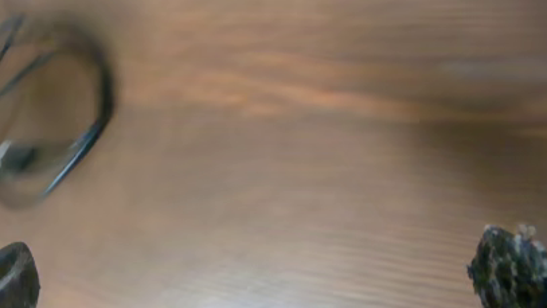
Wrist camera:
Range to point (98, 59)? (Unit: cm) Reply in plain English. The camera is separated from point (98, 59) by 37.7 cm.
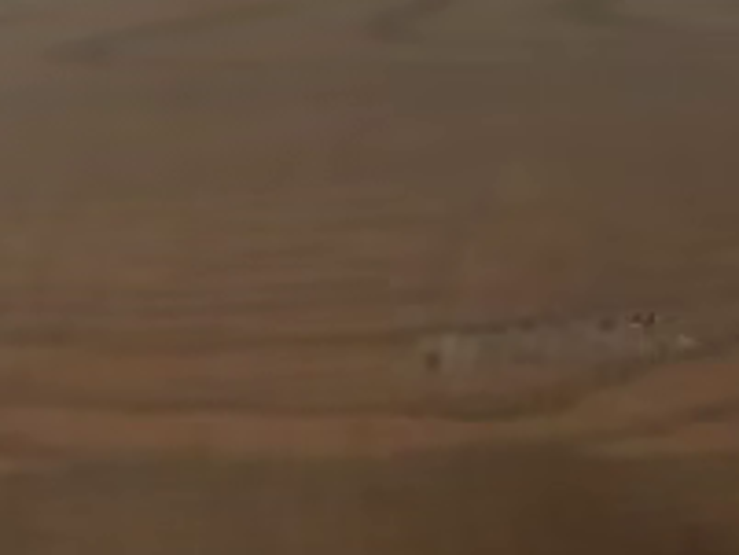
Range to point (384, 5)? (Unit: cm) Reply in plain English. The camera is separated from point (384, 5) by 54.7 cm.
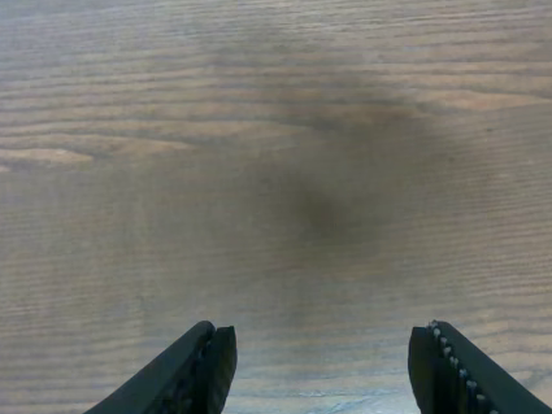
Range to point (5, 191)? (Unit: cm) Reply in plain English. The camera is separated from point (5, 191) by 31.9 cm.
